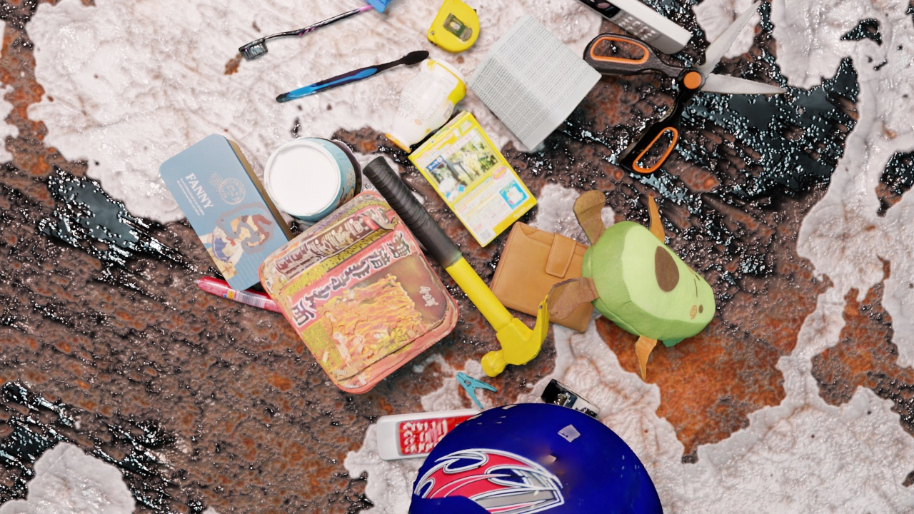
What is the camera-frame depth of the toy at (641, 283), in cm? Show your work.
Opposite edges: (573, 208), (714, 302)
Real size across the view: about 19.7 cm
Apparent size = sqrt((714 - 573)^2 + (302 - 208)^2) = 169 px
Focal length: about 660 px
Distance from the camera = focal length * real size / apparent size = 660 * 19.7 / 169 = 76.9 cm
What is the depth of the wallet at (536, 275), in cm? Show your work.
Opposite edges: (493, 276), (593, 309)
Real size across the view: about 13.0 cm
Apparent size = sqrt((593 - 493)^2 + (309 - 276)^2) = 105 px
Distance from the camera = focal length * real size / apparent size = 660 * 13.0 / 105 = 81.7 cm
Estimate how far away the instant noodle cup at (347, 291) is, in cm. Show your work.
Opposite edges: (312, 225), (409, 361)
Real size across the view: about 18.8 cm
Apparent size = sqrt((409 - 312)^2 + (361 - 225)^2) = 167 px
Distance from the camera = focal length * real size / apparent size = 660 * 18.8 / 167 = 74.3 cm
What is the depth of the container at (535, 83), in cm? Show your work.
Opposite edges: (562, 42), (497, 117)
Real size across the view: about 11.3 cm
Apparent size = sqrt((562 - 497)^2 + (117 - 42)^2) = 99 px
Distance from the camera = focal length * real size / apparent size = 660 * 11.3 / 99 = 75.3 cm
